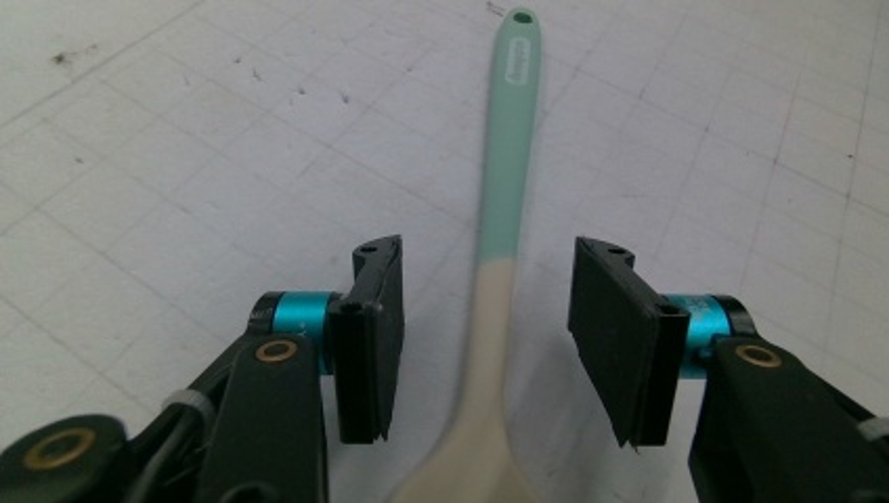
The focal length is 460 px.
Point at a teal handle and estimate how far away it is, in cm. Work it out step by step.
Position in the image: (510, 99)
Edge pixels: (487, 133), (531, 137)
Span in the image = sqrt((531 - 487)^2 + (137 - 133)^2) = 44 px
Actual span: about 1.4 cm
Depth = focal length * actual span / span in the image = 460 * 1.4 / 44 = 14.6 cm
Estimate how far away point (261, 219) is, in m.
0.12
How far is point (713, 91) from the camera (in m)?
0.16
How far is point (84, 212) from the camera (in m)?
0.12
